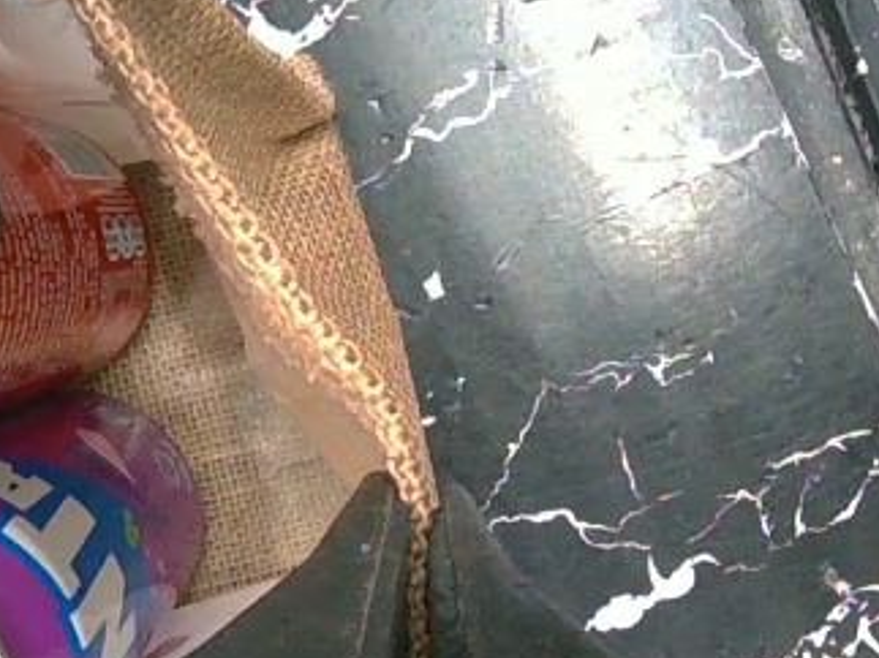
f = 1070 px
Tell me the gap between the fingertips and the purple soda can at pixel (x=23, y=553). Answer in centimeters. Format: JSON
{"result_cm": 6.7}
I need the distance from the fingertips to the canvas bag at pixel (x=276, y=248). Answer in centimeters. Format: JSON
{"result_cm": 4.5}
